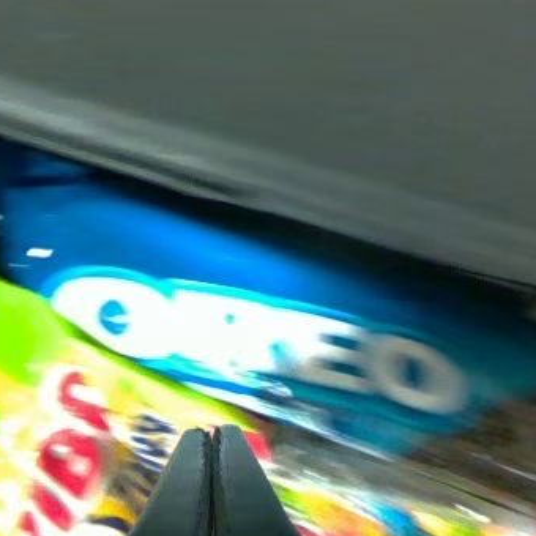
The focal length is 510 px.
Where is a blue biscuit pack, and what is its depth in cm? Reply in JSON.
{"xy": [364, 349], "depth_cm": 10.2}
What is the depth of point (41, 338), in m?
0.125
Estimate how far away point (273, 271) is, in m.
0.104
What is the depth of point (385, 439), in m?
0.103
